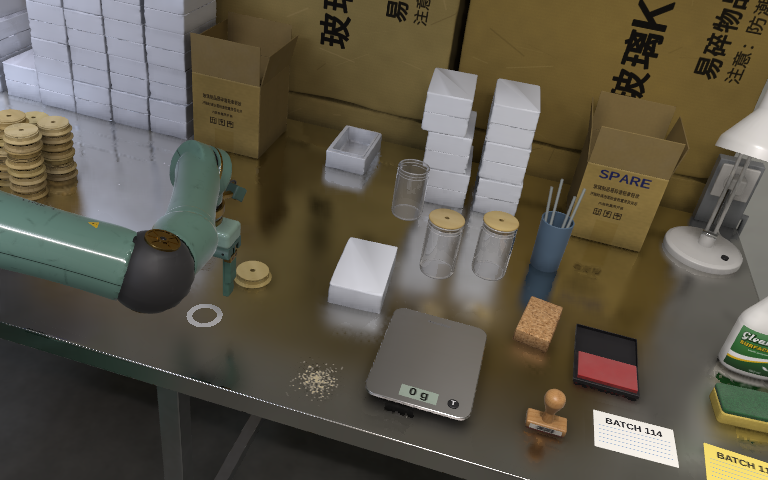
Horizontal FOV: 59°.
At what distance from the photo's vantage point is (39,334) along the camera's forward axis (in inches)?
43.13

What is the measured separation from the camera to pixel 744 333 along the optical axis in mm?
1186

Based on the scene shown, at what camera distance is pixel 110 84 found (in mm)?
1668

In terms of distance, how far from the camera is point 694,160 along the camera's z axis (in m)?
1.642

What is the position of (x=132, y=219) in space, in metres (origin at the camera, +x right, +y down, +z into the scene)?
(-0.507, -0.041, 1.383)

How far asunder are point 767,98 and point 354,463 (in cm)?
133.2

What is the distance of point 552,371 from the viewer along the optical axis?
3.847 ft

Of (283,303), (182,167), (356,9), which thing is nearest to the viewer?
(182,167)

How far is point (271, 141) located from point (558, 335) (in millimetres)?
863

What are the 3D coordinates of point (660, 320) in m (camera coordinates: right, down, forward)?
(0.536, 0.156, 1.329)

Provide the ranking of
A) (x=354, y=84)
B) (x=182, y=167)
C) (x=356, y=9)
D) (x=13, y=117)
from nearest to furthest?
(x=182, y=167) < (x=13, y=117) < (x=356, y=9) < (x=354, y=84)

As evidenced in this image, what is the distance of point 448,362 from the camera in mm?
1133

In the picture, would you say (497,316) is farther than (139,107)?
No

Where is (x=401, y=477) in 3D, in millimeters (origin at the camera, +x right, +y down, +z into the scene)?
(48, 645, 1862)

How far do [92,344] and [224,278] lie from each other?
0.232 m

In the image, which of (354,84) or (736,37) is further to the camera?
(354,84)

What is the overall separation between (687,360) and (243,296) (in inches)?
31.89

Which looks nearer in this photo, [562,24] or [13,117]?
[13,117]

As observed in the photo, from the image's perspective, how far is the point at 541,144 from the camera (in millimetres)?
1732

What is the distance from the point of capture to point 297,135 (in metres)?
1.784

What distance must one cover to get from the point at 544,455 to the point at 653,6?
39.88 inches

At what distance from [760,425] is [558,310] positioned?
36.8cm

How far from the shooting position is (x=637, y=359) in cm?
121.2
